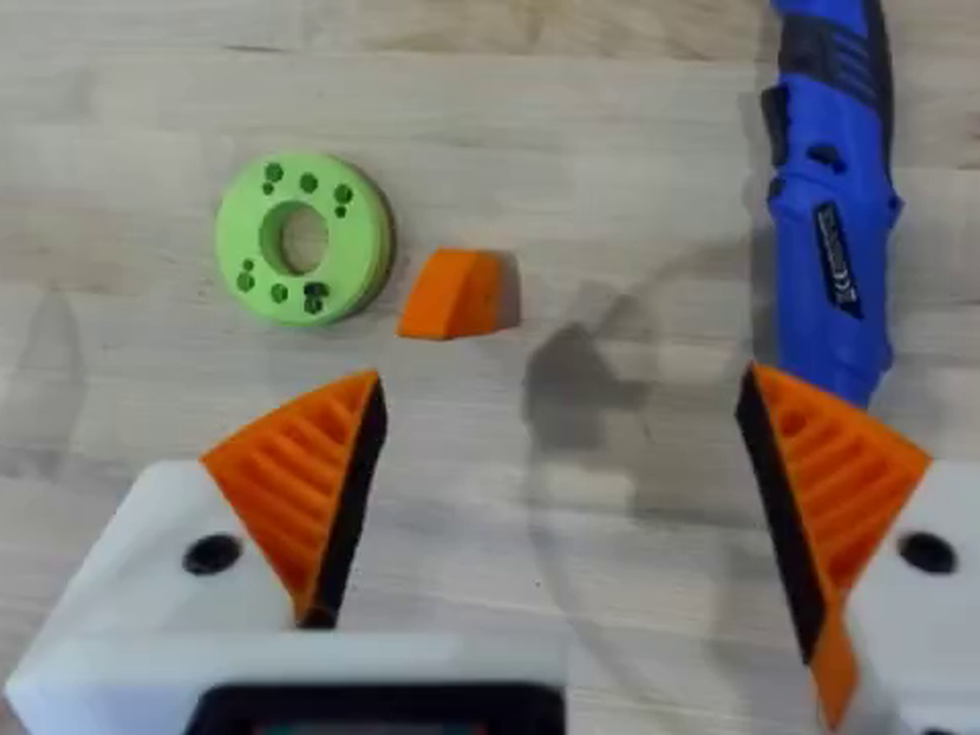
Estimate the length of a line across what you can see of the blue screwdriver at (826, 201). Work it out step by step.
Real size ≈ 5.3 cm
Opposite edges: (770, 205), (898, 198)
Size in pixels = √((898 - 770)² + (205 - 198)²) = 128 px
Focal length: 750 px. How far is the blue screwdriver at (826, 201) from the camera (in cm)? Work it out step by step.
Distance = focal length · real size / size in pixels = 750 · 5.3 / 128 = 31.1 cm
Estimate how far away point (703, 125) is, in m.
0.355
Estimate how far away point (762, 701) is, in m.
0.368
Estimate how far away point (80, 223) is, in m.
0.411
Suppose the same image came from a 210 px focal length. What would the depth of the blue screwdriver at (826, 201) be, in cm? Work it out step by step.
Distance = focal length · real size / size in pixels = 210 · 5.3 / 128 = 8.7 cm
